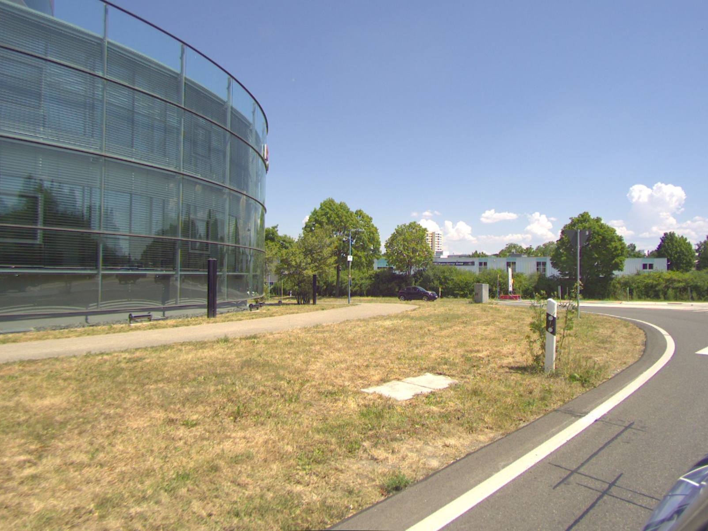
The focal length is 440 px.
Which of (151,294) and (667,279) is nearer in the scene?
(151,294)

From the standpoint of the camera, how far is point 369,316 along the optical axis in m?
13.8

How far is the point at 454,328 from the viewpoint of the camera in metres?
10.7

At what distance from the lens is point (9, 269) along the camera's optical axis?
11.0m

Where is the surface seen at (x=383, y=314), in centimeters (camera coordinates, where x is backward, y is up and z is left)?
(-1454, -156, -97)

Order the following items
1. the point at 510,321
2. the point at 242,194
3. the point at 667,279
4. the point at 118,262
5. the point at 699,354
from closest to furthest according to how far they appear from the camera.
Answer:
the point at 699,354, the point at 510,321, the point at 118,262, the point at 242,194, the point at 667,279

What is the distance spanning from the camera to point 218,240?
16429mm

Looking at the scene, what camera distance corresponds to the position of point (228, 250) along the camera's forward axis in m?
17.1

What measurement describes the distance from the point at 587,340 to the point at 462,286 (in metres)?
59.4

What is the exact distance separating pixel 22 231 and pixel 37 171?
5.93 ft

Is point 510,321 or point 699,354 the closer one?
point 699,354

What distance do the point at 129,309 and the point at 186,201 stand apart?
4326mm

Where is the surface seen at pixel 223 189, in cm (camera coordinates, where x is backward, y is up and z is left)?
(-1718, 288, 517)

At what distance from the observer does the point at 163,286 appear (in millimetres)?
15041

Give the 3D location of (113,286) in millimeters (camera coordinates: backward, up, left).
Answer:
(-13505, -614, 7491)

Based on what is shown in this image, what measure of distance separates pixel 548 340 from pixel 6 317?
13.4 meters

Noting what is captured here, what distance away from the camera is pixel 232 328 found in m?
10.9

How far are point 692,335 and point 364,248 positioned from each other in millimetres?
53192

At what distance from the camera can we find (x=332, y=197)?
6271 cm

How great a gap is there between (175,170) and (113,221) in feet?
8.17

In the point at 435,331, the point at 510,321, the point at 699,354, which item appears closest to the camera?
the point at 699,354

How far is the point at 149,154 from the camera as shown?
1447 centimetres

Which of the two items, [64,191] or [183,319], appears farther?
[64,191]
